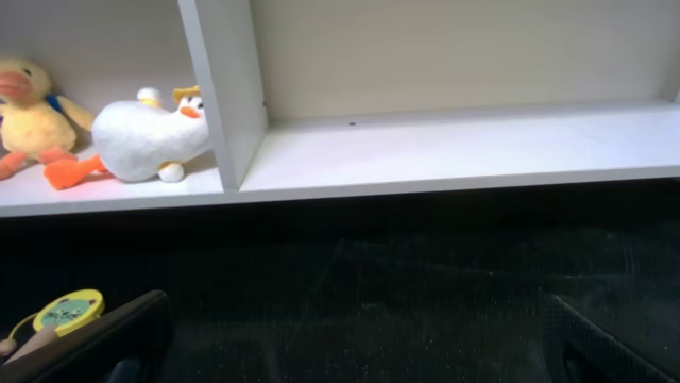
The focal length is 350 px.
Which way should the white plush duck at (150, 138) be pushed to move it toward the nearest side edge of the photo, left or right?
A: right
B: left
B: left
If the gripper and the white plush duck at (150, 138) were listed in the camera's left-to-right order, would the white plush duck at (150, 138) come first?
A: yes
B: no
A: yes
